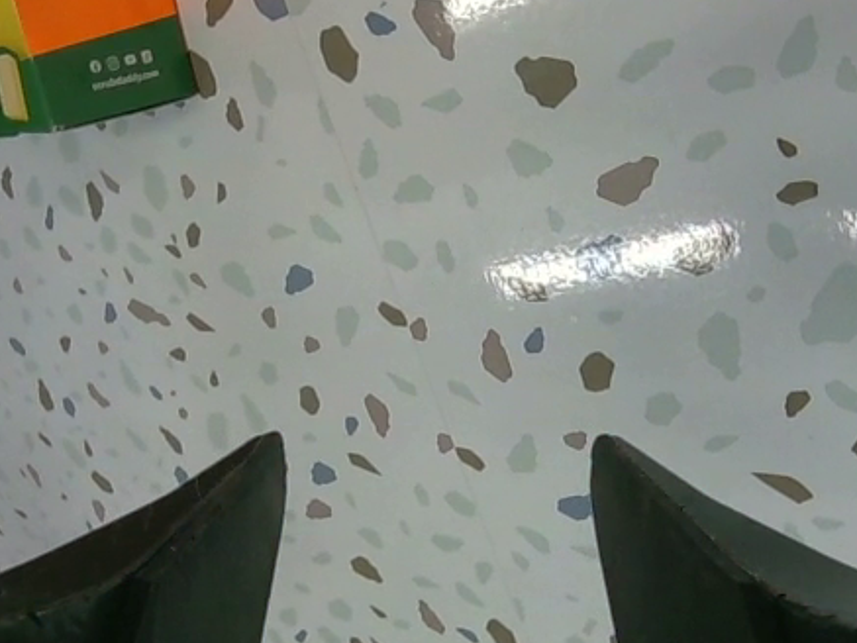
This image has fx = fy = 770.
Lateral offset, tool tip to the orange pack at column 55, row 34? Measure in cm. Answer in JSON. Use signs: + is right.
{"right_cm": -12.8}
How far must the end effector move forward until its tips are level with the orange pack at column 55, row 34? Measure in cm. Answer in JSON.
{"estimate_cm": 16.5}
